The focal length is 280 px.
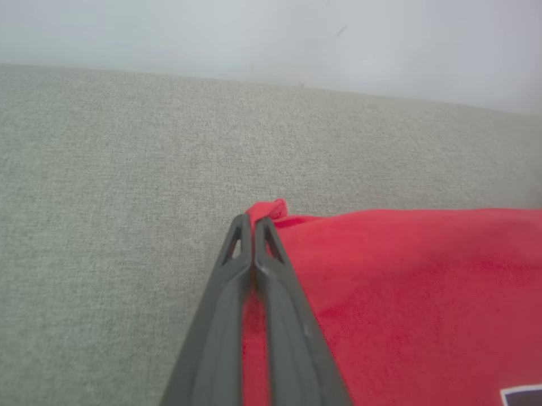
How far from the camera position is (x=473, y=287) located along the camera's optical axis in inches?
6.77

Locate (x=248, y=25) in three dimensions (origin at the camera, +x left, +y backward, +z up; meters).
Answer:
(0.031, -0.388, 0.247)

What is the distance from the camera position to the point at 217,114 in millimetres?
225

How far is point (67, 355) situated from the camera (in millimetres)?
104

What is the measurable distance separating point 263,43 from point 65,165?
1.143 feet

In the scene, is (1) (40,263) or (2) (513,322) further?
(2) (513,322)

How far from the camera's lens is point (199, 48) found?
39.7 cm

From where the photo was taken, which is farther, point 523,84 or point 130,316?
point 523,84

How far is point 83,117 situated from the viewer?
7.45 inches

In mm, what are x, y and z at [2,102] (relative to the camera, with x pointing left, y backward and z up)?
(198, -182, 75)

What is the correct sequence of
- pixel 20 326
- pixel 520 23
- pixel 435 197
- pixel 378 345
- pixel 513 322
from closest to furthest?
pixel 20 326
pixel 378 345
pixel 513 322
pixel 435 197
pixel 520 23

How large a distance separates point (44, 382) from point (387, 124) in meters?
0.307

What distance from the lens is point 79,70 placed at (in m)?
0.230

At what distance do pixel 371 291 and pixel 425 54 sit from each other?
0.474m

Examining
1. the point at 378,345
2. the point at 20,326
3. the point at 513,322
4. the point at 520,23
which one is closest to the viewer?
the point at 20,326

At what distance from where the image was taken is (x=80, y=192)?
0.492 ft

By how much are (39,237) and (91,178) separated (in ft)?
0.148

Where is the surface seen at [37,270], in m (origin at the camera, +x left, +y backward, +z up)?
(0.112, -0.119, -0.033)

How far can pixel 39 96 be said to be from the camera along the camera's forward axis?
0.195m

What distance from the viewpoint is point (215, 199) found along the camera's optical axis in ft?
0.554

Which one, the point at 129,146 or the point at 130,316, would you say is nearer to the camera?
the point at 130,316

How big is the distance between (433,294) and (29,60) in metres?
0.537

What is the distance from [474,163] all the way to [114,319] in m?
0.306
